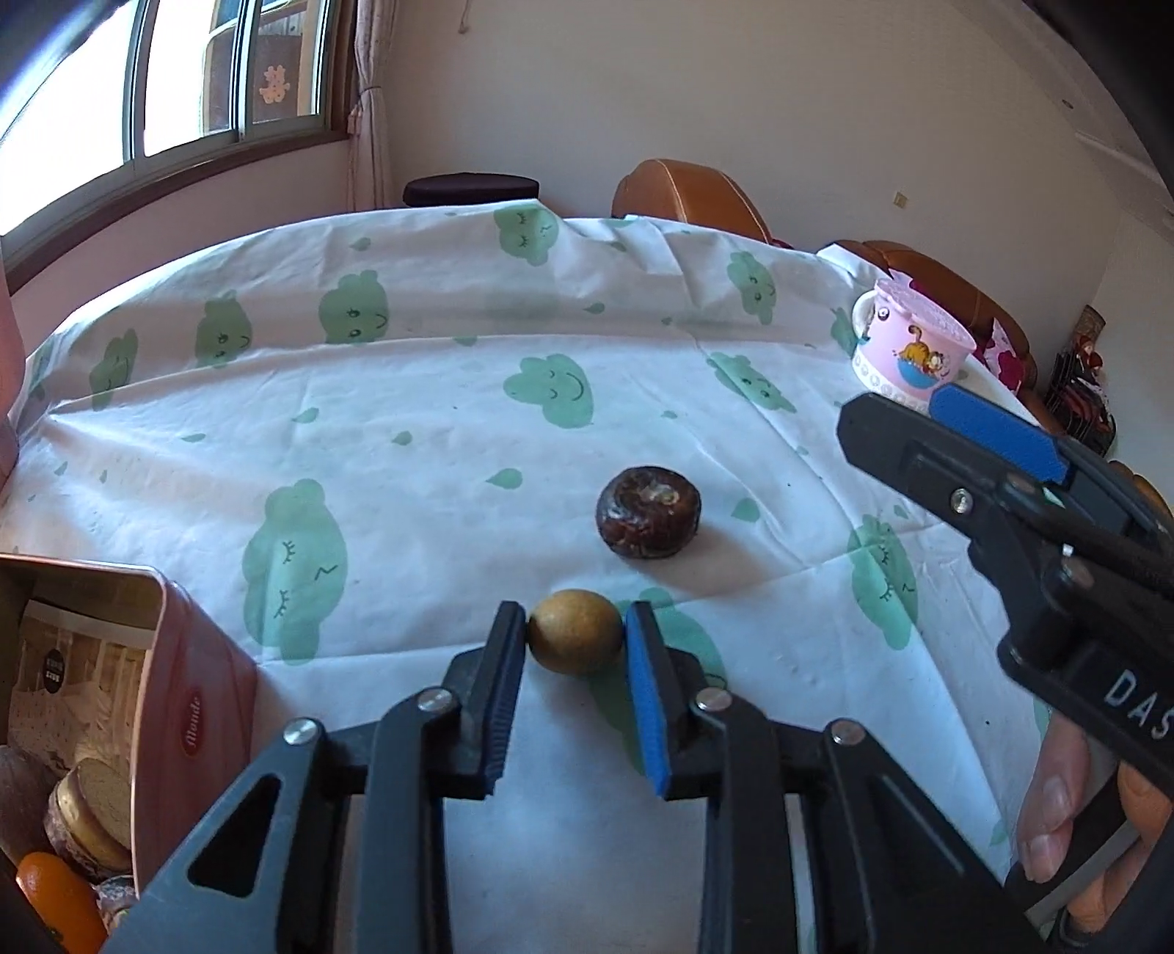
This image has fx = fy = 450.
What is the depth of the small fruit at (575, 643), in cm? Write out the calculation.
Real size ≈ 2.4 cm
Endpoints: (575, 588), (575, 676)
Apparent size = 676 − 588 = 88 px
Depth = focal length × real size / apparent size = 450 × 2.4 / 88 = 12.3 cm
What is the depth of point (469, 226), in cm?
24.8
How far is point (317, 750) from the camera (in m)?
0.061
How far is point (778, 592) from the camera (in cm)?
15.6
